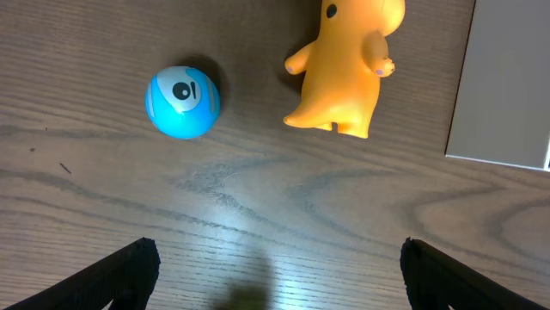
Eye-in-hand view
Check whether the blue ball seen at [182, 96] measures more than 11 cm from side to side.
No.

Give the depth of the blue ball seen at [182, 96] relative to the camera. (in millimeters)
205 mm.

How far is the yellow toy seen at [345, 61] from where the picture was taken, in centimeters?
20.6 cm.

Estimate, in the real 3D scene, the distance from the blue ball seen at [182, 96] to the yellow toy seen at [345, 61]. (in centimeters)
12.2 cm.

